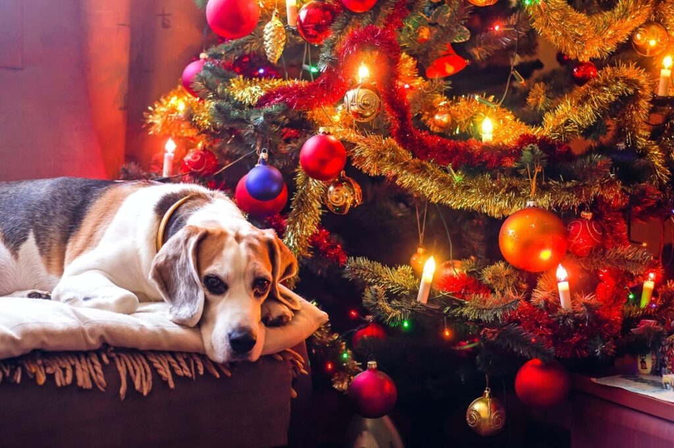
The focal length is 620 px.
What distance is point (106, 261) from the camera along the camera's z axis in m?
1.92

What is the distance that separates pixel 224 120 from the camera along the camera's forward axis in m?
2.29

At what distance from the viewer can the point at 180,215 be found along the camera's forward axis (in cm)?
196

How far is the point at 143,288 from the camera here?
194 cm

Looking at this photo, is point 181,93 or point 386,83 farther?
point 181,93

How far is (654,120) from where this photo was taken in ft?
8.77

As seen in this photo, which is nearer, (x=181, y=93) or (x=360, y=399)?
(x=360, y=399)

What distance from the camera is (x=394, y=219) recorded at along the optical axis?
2678 mm

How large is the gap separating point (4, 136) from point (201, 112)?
855mm

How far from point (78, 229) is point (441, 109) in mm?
1450

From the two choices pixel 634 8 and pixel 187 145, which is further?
pixel 187 145

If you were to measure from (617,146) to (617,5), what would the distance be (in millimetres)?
533

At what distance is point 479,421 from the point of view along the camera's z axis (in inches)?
81.9

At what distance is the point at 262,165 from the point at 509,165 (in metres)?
0.84

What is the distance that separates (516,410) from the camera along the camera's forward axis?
2766 mm

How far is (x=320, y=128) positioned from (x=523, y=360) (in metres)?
1.04

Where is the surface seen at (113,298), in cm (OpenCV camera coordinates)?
(-62, 21, 171)

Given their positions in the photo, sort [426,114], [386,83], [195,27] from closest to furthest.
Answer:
[386,83], [426,114], [195,27]

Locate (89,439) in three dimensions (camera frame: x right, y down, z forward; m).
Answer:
(-0.55, 0.47, 1.37)

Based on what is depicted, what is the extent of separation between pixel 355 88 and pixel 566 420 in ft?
5.63

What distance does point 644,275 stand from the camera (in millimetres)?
2240

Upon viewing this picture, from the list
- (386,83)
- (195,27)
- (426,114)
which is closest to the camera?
(386,83)

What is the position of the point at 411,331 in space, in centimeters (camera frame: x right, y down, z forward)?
(28, 40, 233)
